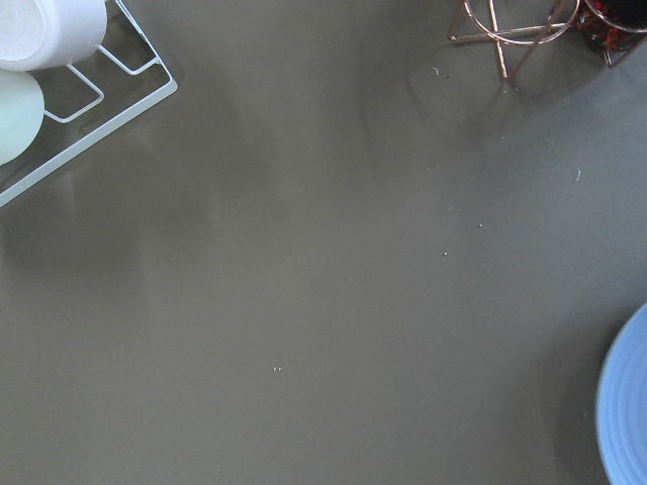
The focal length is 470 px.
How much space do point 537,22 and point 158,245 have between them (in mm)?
375

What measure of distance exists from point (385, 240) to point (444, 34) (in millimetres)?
188

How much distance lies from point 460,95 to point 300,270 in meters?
0.20

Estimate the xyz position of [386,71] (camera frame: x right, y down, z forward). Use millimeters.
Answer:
(54, -150, 404)

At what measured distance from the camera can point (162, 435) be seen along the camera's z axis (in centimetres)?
37.1

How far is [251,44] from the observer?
0.41 metres

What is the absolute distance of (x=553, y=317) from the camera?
37.2 cm

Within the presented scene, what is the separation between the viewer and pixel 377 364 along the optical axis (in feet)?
1.22

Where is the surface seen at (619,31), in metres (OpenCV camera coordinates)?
(0.230, -0.166, 0.364)

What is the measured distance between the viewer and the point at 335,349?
14.74 inches

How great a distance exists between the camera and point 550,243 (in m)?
0.38

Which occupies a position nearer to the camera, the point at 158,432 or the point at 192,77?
the point at 158,432

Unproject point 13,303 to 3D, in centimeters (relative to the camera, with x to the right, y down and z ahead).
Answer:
(-25.8, 4.9, 39.0)

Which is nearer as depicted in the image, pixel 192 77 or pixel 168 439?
pixel 168 439

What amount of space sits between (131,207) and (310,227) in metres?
0.15

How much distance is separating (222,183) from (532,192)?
25.6 centimetres

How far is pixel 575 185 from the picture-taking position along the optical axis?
15.14 inches

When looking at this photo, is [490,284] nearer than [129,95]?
Yes

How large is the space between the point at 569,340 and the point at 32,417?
432 millimetres

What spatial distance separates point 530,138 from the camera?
39.1cm

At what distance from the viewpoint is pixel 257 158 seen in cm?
39.8
